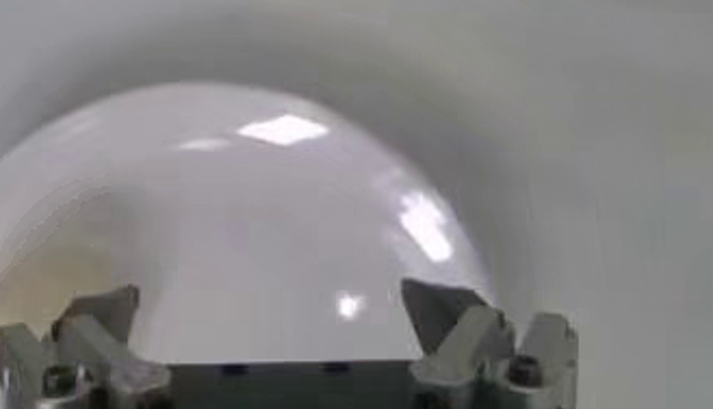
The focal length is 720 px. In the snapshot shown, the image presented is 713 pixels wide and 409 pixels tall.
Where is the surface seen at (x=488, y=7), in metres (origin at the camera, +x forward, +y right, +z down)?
(0.393, 0.070, -0.107)

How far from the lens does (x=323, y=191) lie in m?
0.377

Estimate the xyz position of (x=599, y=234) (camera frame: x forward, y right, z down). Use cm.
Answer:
(41.3, 13.0, 1.6)

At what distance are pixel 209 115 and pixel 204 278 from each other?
0.089 meters

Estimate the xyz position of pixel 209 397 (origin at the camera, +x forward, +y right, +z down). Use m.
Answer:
(0.158, -0.033, 0.043)

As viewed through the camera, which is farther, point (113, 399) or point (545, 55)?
point (545, 55)

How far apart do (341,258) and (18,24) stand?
217mm

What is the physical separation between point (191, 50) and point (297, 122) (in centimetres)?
7.3

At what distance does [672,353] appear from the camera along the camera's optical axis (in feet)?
1.394

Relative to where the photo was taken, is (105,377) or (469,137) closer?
(105,377)

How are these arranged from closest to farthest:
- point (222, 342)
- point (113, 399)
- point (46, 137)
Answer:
point (113, 399)
point (46, 137)
point (222, 342)

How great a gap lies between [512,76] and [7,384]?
31.2cm

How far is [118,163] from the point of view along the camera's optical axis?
14.15 inches

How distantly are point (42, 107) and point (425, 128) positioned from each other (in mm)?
210

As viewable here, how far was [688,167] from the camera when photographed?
41.6 cm

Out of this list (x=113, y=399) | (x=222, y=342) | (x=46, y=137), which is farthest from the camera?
(x=222, y=342)

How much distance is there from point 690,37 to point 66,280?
1.188 ft

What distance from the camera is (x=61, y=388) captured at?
0.147 m

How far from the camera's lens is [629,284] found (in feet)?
1.371

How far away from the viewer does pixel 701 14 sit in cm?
40.8

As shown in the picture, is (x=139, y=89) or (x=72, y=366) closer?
(x=72, y=366)

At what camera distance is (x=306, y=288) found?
0.391 m

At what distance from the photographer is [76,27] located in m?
0.366
